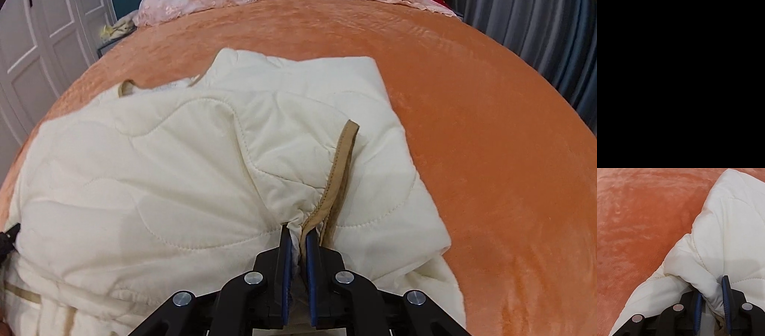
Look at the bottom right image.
**Question:** Identify the one closer to the camera: the surface at (677, 269) or the orange bedspread at (612, 217).
**Answer:** the surface at (677, 269)

**Question:** What's the depth of the surface at (746, 288) in this frame? No need to be exact. Write numbers in words.
**Answer:** eleven centimetres

**Question:** Estimate how far the surface at (597, 259) lies from the orange bedspread at (612, 217) in the physical scene. No need to be exact. Write numbers in words.
**Answer:** six centimetres

